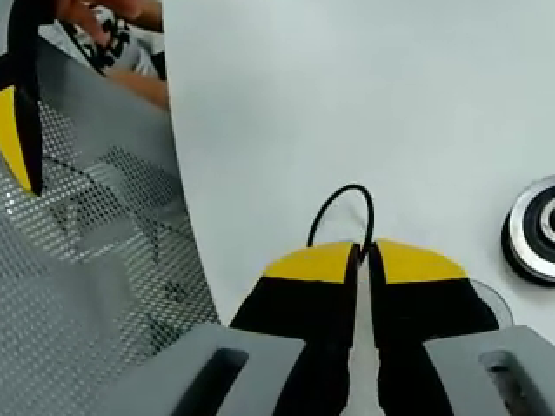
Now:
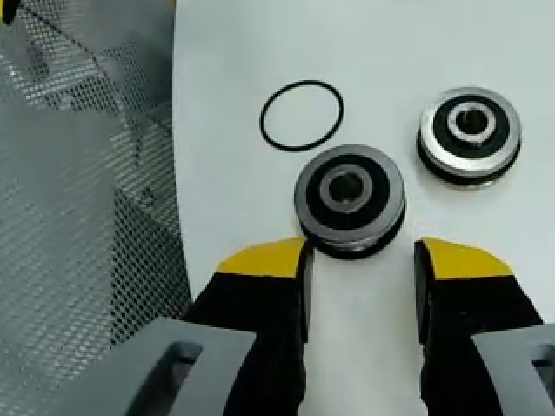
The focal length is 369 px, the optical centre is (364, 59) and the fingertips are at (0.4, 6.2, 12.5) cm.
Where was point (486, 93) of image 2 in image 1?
out of view
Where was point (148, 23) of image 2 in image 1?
[145, 138]
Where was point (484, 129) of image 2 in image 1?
out of view
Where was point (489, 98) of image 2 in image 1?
out of view
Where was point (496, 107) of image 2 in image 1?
out of view
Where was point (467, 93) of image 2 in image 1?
[552, 183]
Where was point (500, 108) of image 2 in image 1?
out of view
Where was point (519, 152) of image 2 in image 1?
out of view
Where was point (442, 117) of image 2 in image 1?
[533, 220]
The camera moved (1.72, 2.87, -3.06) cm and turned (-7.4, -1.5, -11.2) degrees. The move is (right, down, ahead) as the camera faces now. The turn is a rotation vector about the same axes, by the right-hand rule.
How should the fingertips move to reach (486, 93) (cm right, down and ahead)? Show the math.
In image 1: out of view, so can't triangulate
Depth ≈ 15.3 cm
Right of the camera ≈ 5.3 cm
Down from the camera ≈ 1.4 cm
Offset = (right, down, depth) - fingertips = (5.3, 1.4, 15.3) - (0.4, 6.2, 12.5) = (4.9, -4.8, 2.8) cm
Between the fingers? no
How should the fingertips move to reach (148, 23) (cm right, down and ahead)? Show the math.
In image 1: (145, 138)
Lens distortion: too large to triangulate
Depth ≈ 26.1 cm
Right of the camera ≈ -17.4 cm
Down from the camera ≈ -2.9 cm
Offset = (right, down, depth) - fingertips = (-17.4, -2.9, 26.1) - (0.4, 6.2, 12.5) = (-17.8, -9.1, 13.6) cm
Between the fingers? no
